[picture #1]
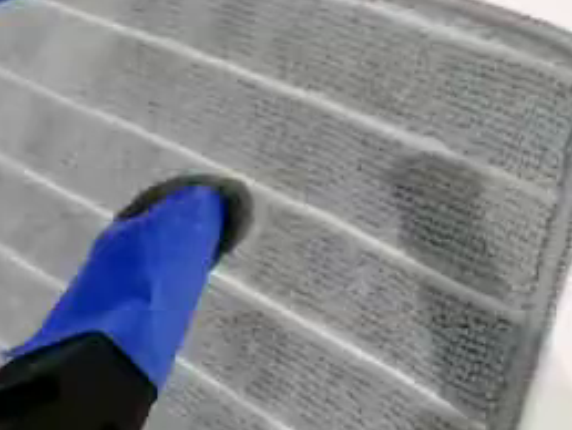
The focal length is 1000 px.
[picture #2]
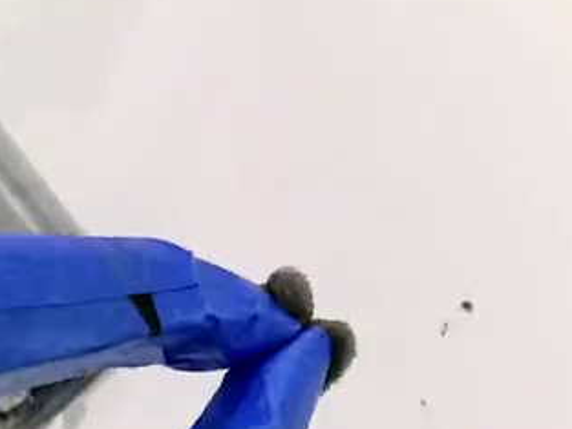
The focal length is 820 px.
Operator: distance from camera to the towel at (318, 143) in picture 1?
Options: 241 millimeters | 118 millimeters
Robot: 241 millimeters
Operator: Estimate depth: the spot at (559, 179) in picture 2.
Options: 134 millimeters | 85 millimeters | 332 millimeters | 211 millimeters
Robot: 211 millimeters
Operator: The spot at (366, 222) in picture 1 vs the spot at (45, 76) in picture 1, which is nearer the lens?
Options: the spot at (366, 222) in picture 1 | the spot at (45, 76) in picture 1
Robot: the spot at (366, 222) in picture 1
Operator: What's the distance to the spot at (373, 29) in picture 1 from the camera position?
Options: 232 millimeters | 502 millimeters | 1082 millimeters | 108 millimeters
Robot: 232 millimeters
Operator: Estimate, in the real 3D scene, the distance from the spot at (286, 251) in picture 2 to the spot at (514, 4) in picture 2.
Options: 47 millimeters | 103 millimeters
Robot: 103 millimeters
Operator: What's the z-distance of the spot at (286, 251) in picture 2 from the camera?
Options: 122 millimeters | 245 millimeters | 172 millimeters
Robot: 245 millimeters
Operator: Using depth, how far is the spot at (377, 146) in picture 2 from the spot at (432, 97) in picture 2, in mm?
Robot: 22 millimeters
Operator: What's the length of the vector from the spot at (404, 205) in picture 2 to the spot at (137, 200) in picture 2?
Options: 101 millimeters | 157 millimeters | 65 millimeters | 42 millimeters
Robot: 101 millimeters
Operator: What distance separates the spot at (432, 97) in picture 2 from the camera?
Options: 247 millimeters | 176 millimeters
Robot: 247 millimeters
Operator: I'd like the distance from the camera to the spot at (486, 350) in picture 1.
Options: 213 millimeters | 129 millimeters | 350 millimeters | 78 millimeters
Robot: 213 millimeters
